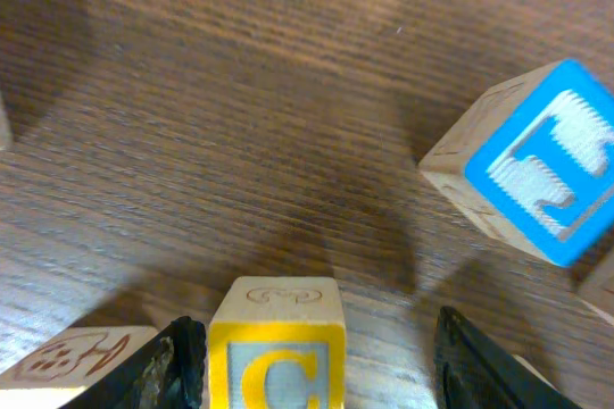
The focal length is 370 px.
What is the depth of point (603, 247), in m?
0.104
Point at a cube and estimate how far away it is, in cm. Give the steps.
Location: (276, 340)
Opposite edges: (208, 343), (345, 343)
Apparent size = 345 - 208 = 137 px
Physical size: about 2.9 cm
Depth = focal length * physical size / apparent size = 370 * 2.9 / 137 = 7.8 cm
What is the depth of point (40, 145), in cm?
10.5
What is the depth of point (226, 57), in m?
0.101
